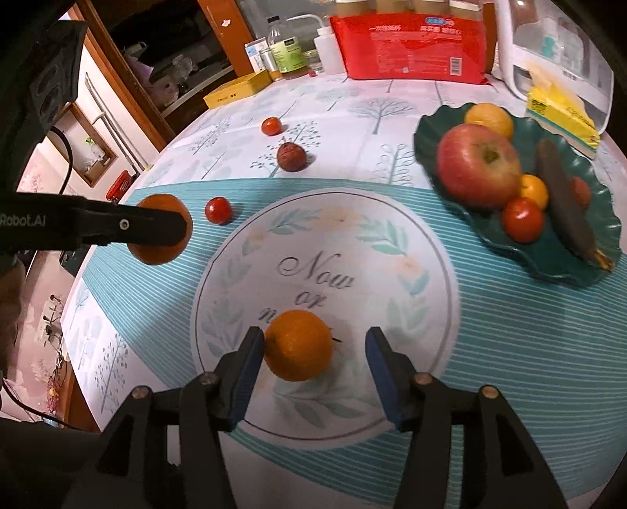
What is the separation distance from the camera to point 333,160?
0.768 feet

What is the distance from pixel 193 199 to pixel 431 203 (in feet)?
0.917

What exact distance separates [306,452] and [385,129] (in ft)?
1.047

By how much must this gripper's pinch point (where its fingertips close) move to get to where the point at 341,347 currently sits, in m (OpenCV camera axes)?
(0.016, 0.011, 0.012)

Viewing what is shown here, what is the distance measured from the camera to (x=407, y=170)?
200 millimetres

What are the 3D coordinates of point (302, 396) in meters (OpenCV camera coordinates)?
(-0.007, 0.077, 0.132)

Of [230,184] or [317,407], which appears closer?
[317,407]

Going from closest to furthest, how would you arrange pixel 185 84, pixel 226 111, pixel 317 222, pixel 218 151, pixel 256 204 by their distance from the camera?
pixel 317 222, pixel 256 204, pixel 218 151, pixel 226 111, pixel 185 84

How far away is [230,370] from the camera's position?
0.268 ft

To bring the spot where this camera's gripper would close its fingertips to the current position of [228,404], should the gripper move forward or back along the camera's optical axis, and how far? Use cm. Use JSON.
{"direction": "back", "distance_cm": 6.3}

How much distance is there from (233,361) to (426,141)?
0.746 ft

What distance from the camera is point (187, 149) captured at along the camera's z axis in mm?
404

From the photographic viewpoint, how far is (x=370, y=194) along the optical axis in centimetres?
19.6

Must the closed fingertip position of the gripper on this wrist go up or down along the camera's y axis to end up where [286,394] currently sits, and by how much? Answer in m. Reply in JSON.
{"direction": "down", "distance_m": 0.041}

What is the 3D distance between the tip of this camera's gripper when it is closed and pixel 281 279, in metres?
0.062

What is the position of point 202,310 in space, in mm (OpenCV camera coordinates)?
(-94, 35, 185)

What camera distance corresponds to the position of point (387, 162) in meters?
0.212

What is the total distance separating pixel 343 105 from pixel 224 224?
0.855 feet

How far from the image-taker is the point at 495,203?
119 millimetres

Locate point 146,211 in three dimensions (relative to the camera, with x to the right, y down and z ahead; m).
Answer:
(-0.085, -0.029, 0.097)

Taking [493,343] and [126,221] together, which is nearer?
[126,221]

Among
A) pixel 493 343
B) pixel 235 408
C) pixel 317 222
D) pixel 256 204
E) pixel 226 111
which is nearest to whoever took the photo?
pixel 235 408

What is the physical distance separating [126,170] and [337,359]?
1593 millimetres

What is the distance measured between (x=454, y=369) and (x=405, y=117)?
292mm

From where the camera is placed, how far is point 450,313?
0.428 feet

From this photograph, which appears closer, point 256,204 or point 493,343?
point 493,343

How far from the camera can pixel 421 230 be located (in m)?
0.165
